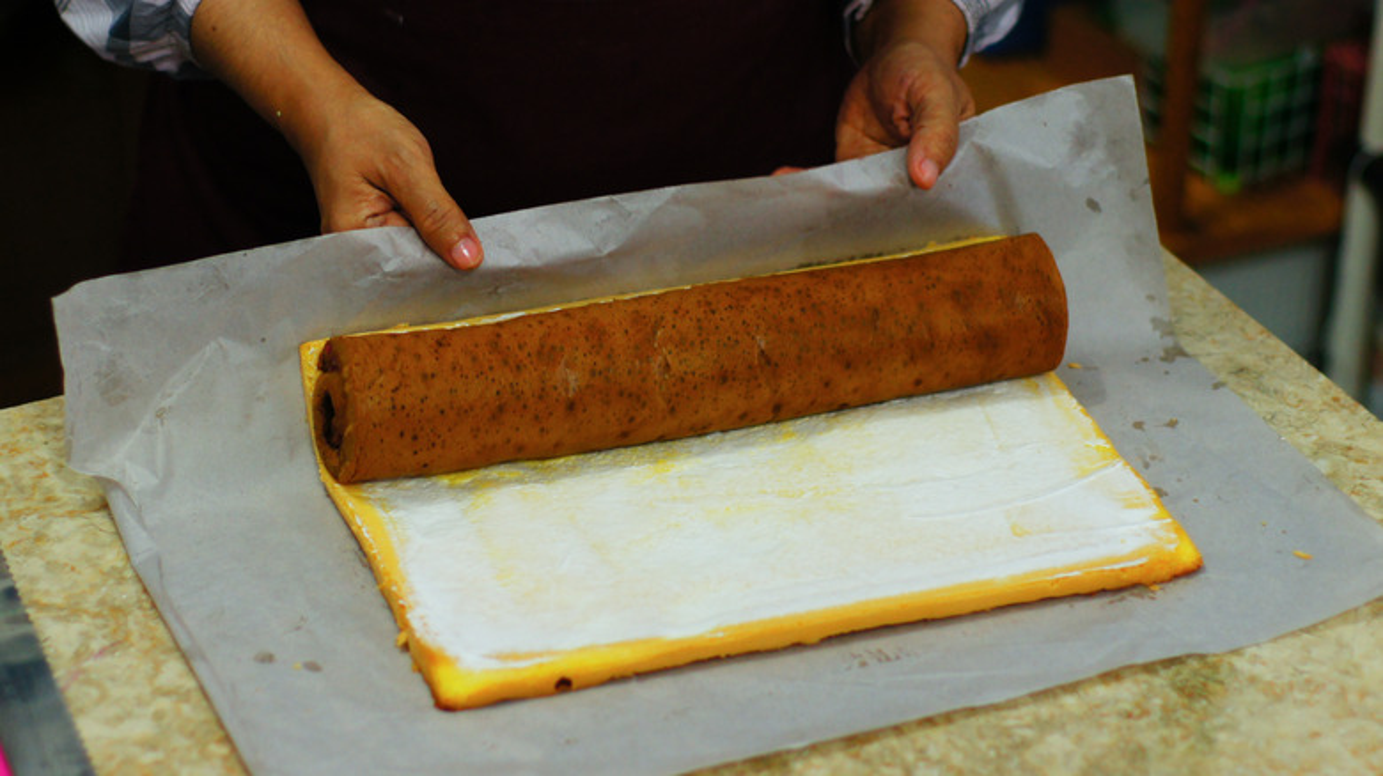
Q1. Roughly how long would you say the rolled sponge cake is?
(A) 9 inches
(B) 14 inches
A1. B

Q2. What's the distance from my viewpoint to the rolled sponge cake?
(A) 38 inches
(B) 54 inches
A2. A

